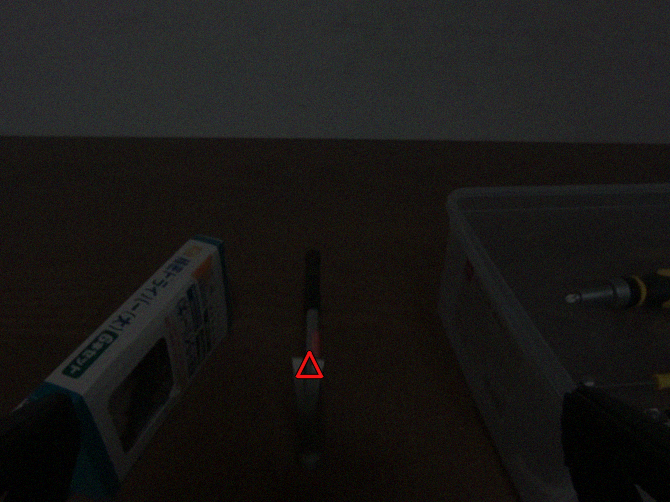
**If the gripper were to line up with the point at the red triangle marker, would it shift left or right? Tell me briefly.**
It's left for the point at the red triangle marker.

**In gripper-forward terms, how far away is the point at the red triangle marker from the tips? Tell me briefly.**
0.116 m in the pointing direction.

